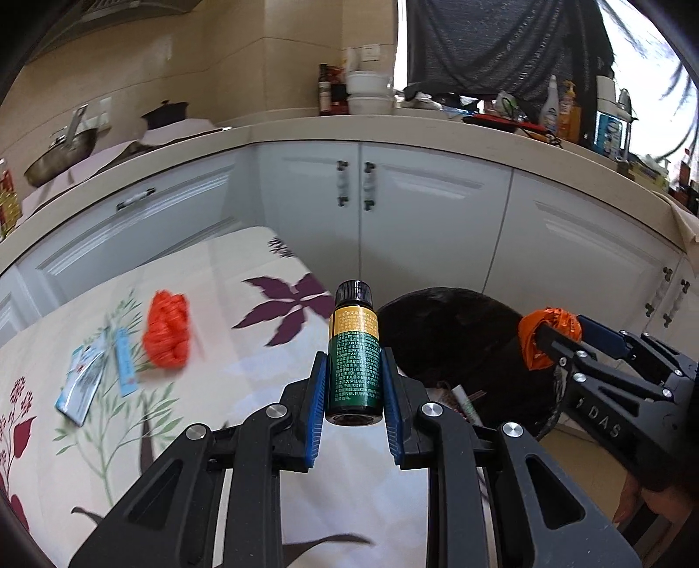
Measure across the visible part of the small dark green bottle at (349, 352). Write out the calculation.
Actual size ≈ 2.2 cm
Endpoints: (328, 352), (379, 354)
Apparent size = sqrt((379 - 328)^2 + (354 - 352)^2) = 51 px
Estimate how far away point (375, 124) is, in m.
0.477
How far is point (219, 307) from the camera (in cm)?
26.4
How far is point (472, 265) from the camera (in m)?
0.553
